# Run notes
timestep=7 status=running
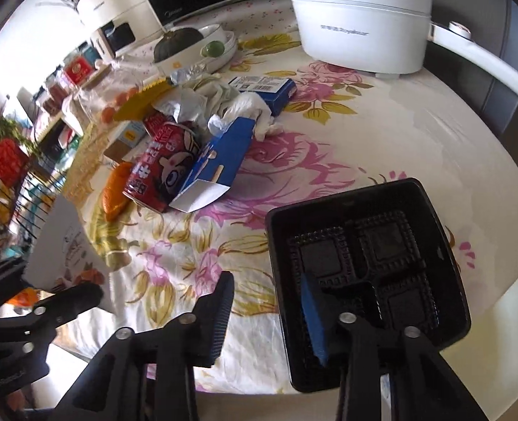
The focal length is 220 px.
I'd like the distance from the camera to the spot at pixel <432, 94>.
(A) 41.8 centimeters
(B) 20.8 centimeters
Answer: (B) 20.8 centimeters
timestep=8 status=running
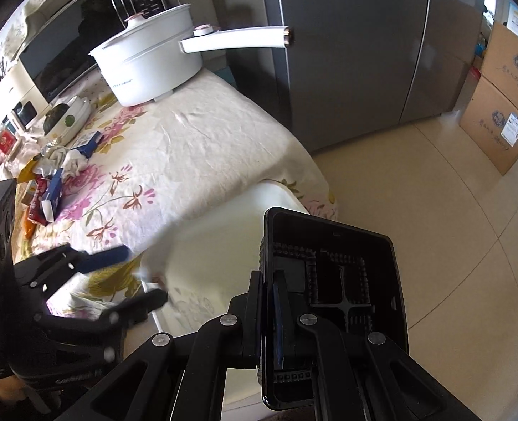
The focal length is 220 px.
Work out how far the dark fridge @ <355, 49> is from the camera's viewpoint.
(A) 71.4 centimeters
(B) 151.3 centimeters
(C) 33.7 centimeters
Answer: (C) 33.7 centimeters
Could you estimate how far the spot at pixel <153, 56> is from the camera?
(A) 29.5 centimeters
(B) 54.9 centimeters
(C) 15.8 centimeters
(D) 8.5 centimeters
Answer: (A) 29.5 centimeters
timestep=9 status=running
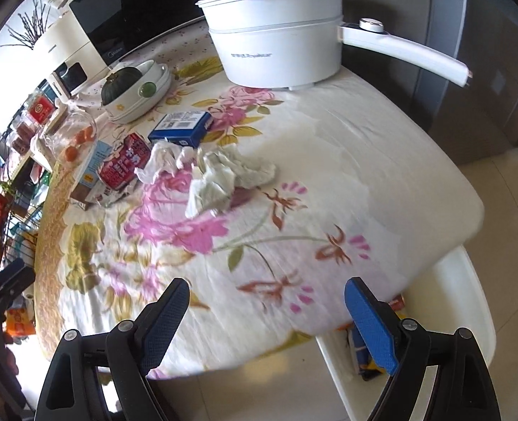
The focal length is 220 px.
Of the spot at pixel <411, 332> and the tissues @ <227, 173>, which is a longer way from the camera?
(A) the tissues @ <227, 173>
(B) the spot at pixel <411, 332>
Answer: (A) the tissues @ <227, 173>
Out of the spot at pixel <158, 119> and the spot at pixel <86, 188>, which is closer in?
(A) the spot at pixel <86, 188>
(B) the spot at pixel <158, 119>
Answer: (A) the spot at pixel <86, 188>
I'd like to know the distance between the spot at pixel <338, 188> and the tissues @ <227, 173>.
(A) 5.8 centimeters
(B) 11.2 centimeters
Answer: (B) 11.2 centimeters
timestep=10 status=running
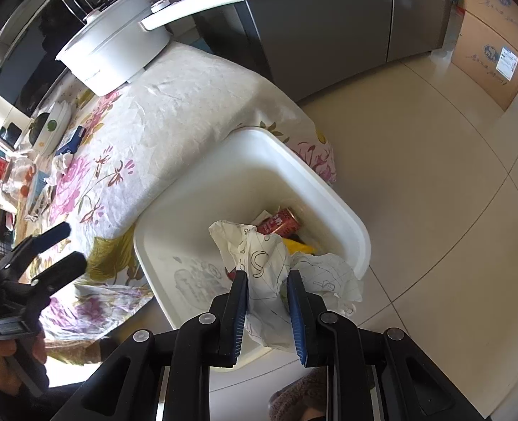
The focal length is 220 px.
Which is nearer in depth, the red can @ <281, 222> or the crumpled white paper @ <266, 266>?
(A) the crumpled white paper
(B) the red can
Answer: (A) the crumpled white paper
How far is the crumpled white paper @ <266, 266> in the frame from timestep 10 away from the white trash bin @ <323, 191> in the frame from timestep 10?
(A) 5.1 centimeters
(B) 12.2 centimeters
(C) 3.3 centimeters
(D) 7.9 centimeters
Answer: (B) 12.2 centimeters
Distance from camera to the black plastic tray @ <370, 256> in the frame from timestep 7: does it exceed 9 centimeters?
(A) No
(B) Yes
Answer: (B) Yes
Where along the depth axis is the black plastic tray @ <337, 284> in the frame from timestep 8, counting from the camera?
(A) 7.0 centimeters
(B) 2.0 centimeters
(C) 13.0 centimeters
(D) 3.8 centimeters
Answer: (C) 13.0 centimeters
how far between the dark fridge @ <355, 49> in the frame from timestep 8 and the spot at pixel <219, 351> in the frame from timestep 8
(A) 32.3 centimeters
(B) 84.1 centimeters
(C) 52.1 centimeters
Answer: (C) 52.1 centimeters
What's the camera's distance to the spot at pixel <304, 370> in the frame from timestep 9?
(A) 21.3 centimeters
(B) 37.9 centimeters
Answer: (B) 37.9 centimeters
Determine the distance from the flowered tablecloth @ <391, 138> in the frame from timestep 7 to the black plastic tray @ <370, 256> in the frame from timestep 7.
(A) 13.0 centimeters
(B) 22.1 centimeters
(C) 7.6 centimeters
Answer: (A) 13.0 centimeters
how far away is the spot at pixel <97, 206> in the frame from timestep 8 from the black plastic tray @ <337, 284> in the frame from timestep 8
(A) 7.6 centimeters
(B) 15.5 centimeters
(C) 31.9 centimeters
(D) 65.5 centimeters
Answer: (C) 31.9 centimeters
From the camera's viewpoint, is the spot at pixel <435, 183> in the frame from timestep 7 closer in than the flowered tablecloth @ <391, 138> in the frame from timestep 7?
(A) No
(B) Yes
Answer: (B) Yes
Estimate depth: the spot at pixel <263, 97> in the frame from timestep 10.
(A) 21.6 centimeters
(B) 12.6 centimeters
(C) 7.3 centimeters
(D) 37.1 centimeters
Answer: (A) 21.6 centimeters
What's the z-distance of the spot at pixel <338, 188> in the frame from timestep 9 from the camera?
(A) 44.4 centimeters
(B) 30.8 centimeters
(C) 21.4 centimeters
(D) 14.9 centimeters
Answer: (C) 21.4 centimeters
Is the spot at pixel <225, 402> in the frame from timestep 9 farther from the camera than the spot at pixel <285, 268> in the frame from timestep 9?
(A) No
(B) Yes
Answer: (B) Yes
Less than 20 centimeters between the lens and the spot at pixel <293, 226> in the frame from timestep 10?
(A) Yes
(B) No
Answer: (B) No
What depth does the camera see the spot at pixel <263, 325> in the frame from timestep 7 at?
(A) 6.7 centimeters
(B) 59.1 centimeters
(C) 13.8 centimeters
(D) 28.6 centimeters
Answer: (C) 13.8 centimeters
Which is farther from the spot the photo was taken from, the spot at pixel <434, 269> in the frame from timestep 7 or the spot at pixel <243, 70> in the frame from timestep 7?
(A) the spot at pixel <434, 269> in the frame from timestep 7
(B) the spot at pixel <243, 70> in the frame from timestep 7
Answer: (B) the spot at pixel <243, 70> in the frame from timestep 7
